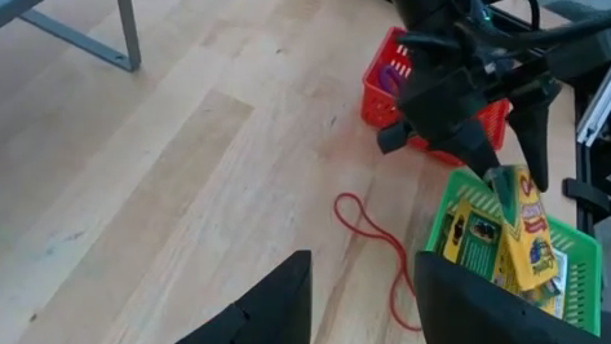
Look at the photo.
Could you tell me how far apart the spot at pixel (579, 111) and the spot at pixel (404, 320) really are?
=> Just about 418 mm.
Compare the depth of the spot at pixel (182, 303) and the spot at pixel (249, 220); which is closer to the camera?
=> I'd say the spot at pixel (182, 303).
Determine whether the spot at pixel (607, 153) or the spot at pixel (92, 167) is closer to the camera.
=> Pretty sure it's the spot at pixel (92, 167).
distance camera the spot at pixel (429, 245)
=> About 322 mm.
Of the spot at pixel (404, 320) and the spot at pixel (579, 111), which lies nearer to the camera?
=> Closer: the spot at pixel (404, 320)
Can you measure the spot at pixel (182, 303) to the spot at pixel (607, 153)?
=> It's about 663 mm.
